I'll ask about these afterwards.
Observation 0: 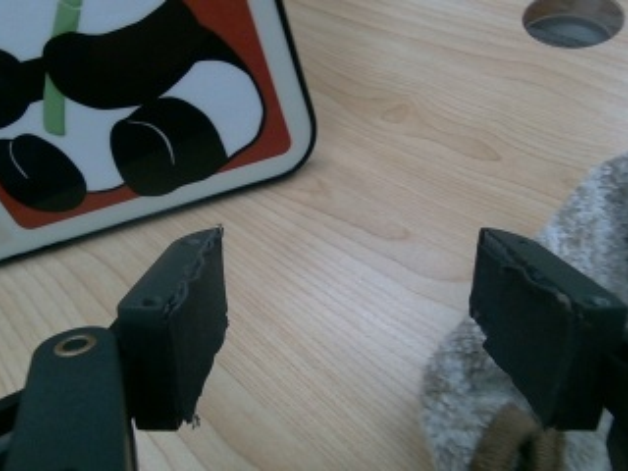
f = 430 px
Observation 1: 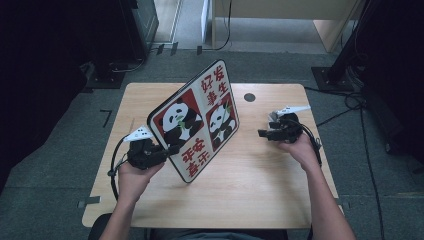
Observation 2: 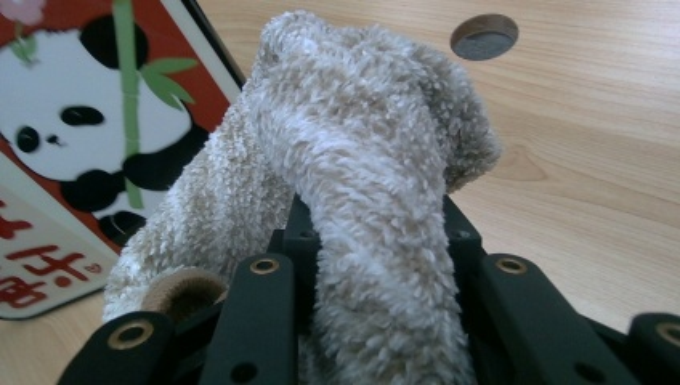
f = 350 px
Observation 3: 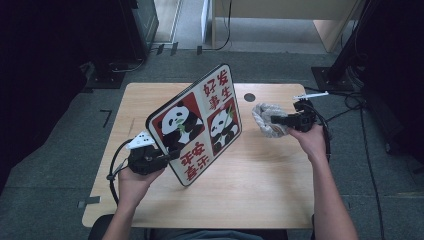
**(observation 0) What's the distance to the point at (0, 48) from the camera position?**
16.4 centimeters.

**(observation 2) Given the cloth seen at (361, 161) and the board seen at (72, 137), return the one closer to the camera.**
The cloth.

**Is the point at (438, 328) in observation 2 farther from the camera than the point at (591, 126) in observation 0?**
No.

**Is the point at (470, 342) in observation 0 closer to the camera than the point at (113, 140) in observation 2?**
Yes.

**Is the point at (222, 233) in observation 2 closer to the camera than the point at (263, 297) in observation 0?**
Yes.

